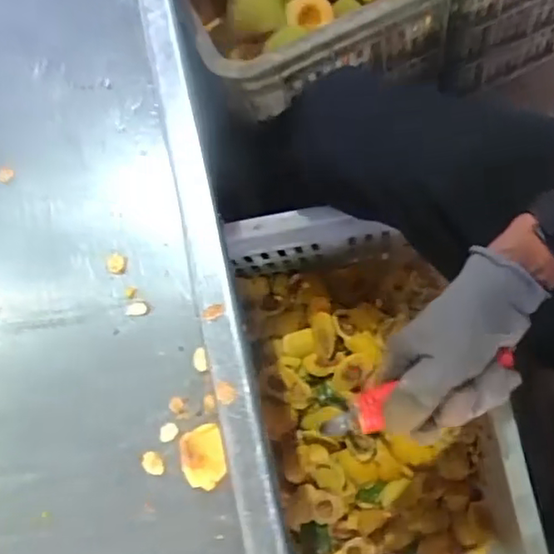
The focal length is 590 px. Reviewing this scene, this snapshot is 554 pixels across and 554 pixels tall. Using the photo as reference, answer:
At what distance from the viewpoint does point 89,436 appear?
408 mm

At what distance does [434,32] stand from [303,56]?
0.580 ft

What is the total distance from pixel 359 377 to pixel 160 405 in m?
0.242

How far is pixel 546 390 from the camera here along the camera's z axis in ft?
2.210

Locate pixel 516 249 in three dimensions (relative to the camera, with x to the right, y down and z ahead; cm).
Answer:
(16.1, -1.8, 36.9)

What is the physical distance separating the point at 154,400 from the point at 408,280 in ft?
1.085

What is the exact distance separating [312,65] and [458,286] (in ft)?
1.157

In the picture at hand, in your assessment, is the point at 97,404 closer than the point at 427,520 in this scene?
Yes

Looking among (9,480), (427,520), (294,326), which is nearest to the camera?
(9,480)

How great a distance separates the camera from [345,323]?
0.617m

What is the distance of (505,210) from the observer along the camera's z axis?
468 millimetres

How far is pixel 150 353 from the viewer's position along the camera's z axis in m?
0.413

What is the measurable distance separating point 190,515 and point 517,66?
0.769 meters

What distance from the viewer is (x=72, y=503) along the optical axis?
395mm

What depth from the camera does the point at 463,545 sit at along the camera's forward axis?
563mm

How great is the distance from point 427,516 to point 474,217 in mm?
305

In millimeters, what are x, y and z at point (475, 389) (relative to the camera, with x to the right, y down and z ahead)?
(135, 76, 376)

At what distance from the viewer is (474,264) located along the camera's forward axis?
377mm

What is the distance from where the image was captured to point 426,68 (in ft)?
2.384

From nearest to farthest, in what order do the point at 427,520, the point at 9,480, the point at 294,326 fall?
the point at 9,480 < the point at 427,520 < the point at 294,326

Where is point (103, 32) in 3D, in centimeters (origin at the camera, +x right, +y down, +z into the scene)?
(-12.9, -19.3, 50.4)

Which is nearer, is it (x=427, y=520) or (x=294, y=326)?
(x=427, y=520)
